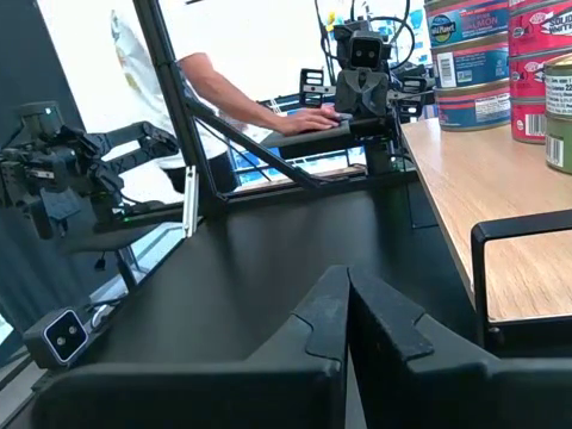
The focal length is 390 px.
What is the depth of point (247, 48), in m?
2.967
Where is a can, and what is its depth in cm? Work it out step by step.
Location: (474, 106)
Opposite edges: (471, 87), (478, 129)
Span in the image = sqrt((478 - 471)^2 + (129 - 87)^2) = 43 px
Real span: about 4.1 cm
Distance from the camera = focal length * real span / span in the image = 390 * 4.1 / 43 = 37.2 cm
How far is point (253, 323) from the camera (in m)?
0.416
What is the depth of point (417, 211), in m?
0.595
